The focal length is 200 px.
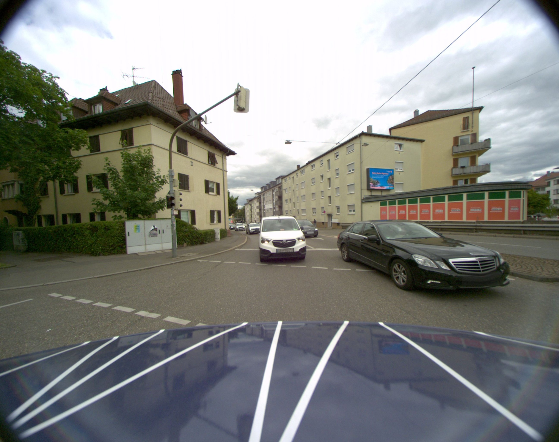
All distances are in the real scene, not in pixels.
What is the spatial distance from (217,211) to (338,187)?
19309 mm

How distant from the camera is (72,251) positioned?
35.8 feet

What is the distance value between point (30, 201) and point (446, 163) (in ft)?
154

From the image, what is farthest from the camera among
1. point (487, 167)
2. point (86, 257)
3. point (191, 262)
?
point (487, 167)

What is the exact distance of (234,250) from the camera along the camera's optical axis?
1144cm

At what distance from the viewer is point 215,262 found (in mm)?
8368

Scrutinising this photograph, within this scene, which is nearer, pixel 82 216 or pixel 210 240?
pixel 210 240

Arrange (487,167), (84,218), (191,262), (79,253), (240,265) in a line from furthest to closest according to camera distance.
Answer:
(487,167)
(84,218)
(79,253)
(191,262)
(240,265)

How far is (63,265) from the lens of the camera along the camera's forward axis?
8.26 metres

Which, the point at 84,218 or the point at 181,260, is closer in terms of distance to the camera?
the point at 181,260

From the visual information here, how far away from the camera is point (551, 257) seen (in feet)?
21.9

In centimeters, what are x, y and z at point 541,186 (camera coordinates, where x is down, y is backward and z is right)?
(-1385, -7367, 9796)

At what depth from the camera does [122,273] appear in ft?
22.8

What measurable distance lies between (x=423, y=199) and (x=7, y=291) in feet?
82.1

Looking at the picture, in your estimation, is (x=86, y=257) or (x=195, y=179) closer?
(x=86, y=257)

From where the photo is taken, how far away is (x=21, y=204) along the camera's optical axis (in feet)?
56.5

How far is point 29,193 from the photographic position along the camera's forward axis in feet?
57.6

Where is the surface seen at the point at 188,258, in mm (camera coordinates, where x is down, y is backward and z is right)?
(1653, -9179, -4324)

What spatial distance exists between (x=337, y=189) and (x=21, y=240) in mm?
32840

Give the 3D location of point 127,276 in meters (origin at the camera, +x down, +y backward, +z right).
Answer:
(1.83, -6.74, -5.25)

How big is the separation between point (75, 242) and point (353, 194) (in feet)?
90.3

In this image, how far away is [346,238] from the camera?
6703 millimetres

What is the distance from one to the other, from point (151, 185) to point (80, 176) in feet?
31.0
